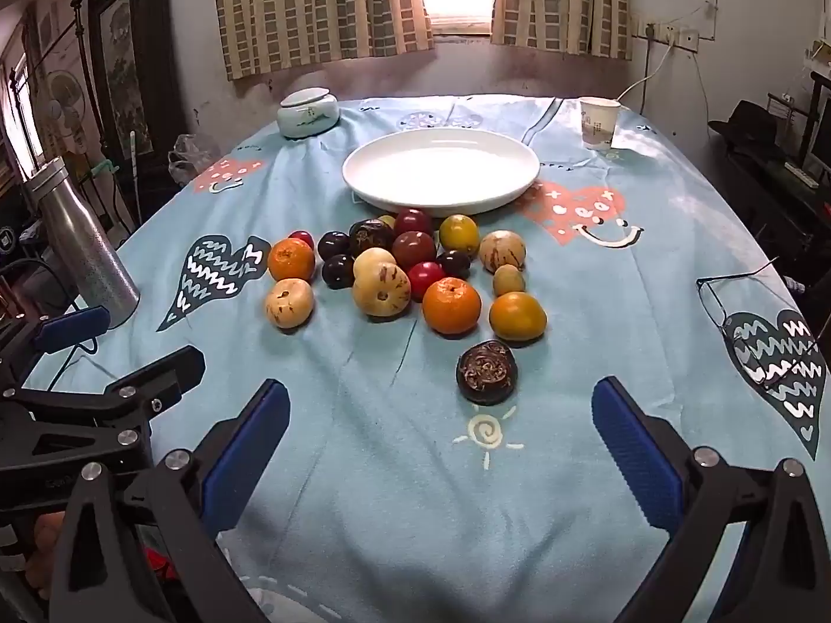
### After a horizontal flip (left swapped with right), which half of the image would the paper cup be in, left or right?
left

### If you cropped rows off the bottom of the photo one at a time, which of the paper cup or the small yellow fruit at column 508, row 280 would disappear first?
the small yellow fruit

